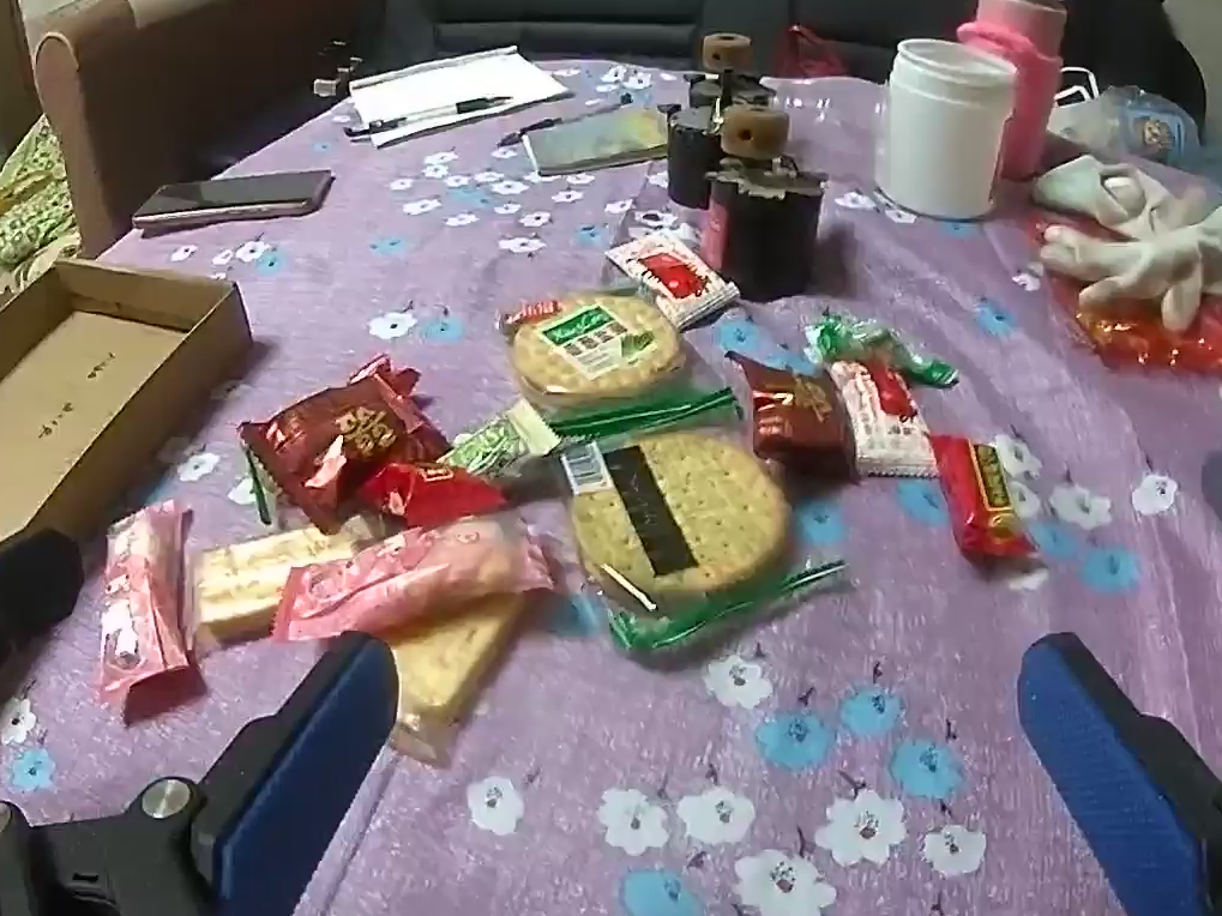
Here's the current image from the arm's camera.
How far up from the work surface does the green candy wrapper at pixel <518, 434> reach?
0.019 m

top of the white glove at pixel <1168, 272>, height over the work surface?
0.050 m

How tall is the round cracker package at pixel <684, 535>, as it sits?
0.016 m

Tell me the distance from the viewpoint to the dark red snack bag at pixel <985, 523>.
0.253 m

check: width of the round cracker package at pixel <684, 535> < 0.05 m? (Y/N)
N

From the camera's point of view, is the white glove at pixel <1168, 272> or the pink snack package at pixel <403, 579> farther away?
the white glove

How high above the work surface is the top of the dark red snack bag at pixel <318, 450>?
0.027 m

